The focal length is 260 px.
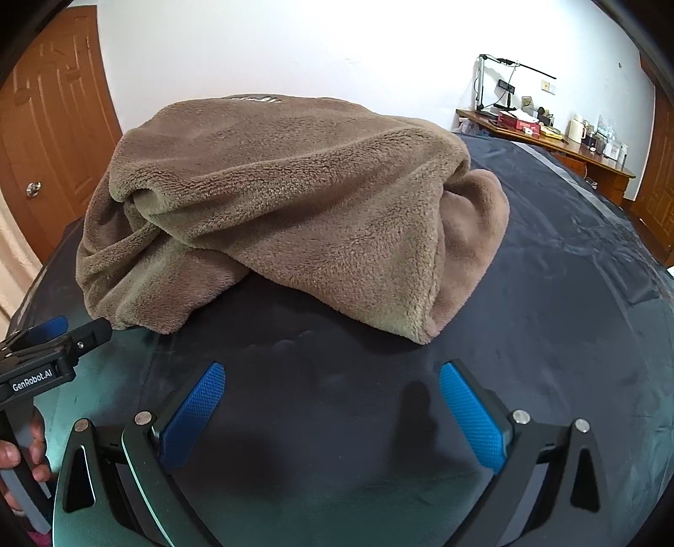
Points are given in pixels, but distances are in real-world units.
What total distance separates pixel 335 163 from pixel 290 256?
0.055 metres

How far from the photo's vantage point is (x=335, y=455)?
0.373ft

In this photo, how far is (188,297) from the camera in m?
0.155

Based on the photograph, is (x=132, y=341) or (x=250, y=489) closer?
(x=250, y=489)

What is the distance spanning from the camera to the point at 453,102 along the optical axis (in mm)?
1197

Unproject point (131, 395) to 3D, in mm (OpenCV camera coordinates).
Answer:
(-150, 81, 140)

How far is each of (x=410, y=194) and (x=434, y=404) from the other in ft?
0.369

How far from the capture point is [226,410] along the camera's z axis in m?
0.135

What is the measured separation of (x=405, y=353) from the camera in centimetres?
15.0

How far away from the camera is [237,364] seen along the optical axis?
0.155 m

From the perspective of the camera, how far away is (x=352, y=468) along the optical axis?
4.25 inches

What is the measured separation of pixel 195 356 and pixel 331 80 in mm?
1579

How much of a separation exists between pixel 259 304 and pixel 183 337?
0.214ft

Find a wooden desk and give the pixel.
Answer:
[544,138]

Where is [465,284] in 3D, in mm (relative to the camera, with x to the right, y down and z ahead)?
(81, -2, 143)

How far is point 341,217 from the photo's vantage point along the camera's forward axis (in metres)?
0.131

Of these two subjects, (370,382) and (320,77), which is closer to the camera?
(370,382)

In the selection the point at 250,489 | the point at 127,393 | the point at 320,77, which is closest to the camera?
the point at 250,489
